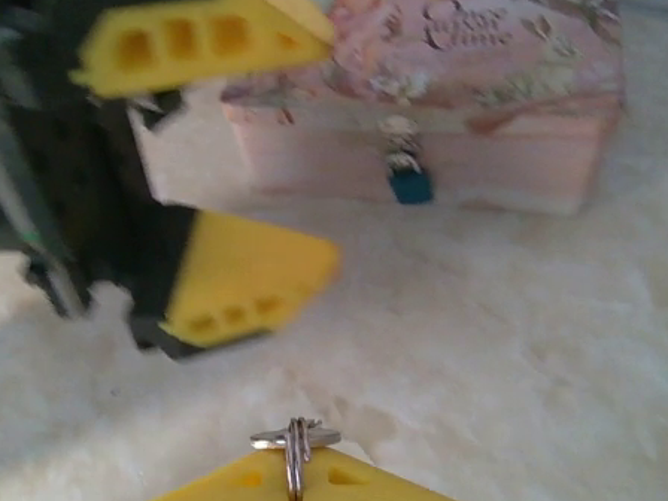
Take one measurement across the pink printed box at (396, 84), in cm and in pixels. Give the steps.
True size ~ 23.9 cm
Edge pixels: (230, 84), (622, 84)
Size in the image = 622 - 230 = 392 px
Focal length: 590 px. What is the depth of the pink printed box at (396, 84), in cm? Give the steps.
Depth = focal length * true size / size in the image = 590 * 23.9 / 392 = 36.0 cm
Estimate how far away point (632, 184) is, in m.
0.390
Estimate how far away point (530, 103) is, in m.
0.331
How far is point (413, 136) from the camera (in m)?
0.359
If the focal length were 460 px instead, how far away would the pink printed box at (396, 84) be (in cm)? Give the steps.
Depth = focal length * true size / size in the image = 460 * 23.9 / 392 = 28.0 cm
